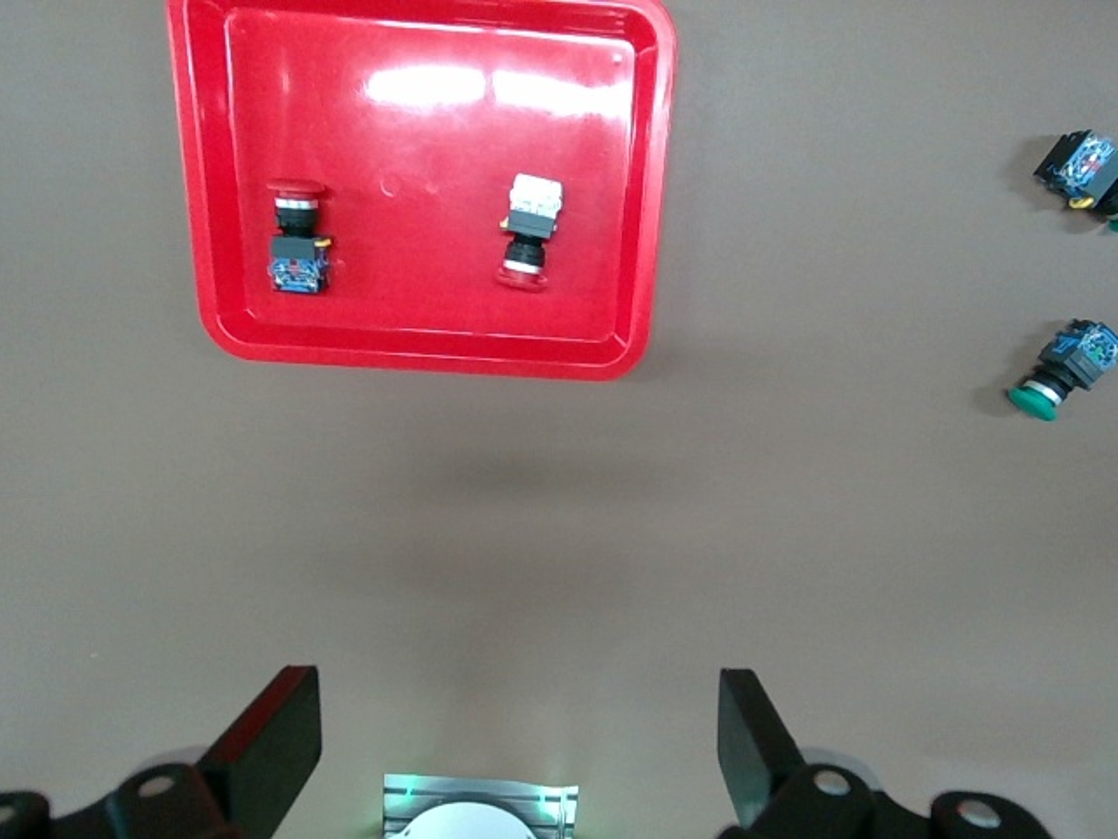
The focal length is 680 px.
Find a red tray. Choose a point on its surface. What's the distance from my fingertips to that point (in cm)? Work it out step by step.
Where the fingertips would meet: pixel (521, 683), depth: about 16.4 cm
Red tray: pixel (413, 105), depth: about 48.0 cm
Forward = object depth - fingertip depth = 48.0 - 16.4 = 31.6 cm
Right of the fingertips: about -9.8 cm
Down from the fingertips: about -29.1 cm
Distance = sqrt(forward^2 + right^2 + down^2) = sqrt(31.6^2 + (-9.8)^2 + (-29.1)^2) = 44.1 cm
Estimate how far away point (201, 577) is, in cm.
59.8
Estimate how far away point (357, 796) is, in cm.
68.2
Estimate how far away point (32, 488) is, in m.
0.569
